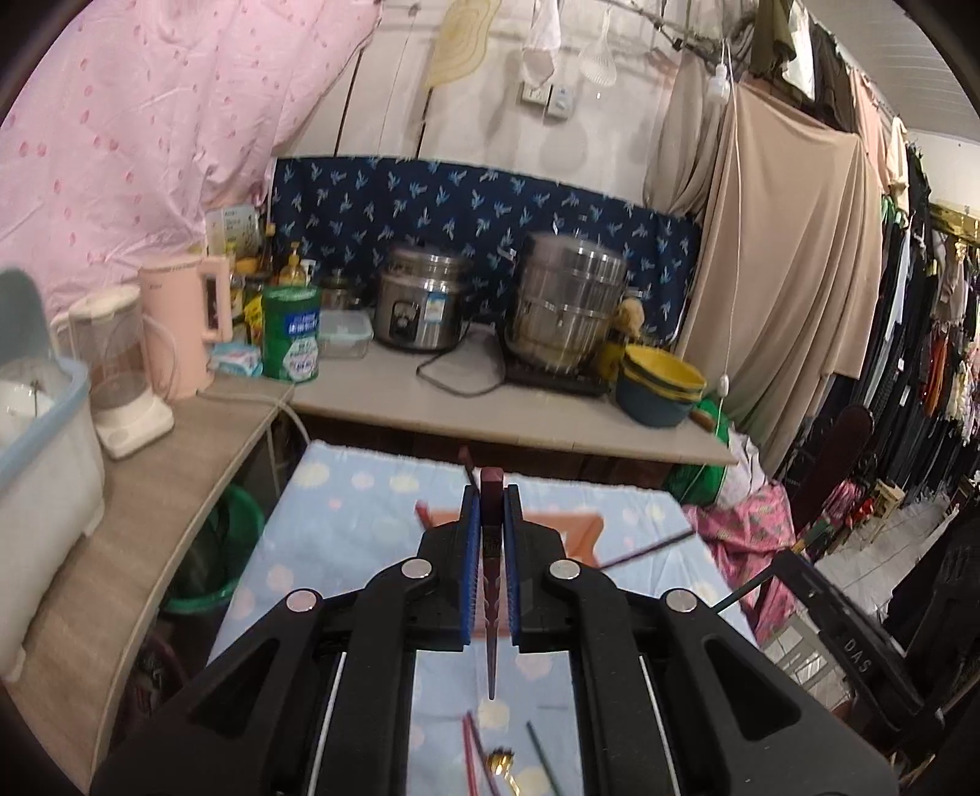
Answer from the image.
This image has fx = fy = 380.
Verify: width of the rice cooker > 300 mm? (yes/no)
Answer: No.
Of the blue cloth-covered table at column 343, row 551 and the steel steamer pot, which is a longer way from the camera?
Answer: steel steamer pot
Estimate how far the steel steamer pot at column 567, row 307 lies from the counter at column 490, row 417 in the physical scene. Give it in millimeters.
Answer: 312
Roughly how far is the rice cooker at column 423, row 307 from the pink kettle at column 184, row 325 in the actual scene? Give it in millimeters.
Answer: 560
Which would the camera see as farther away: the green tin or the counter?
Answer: counter
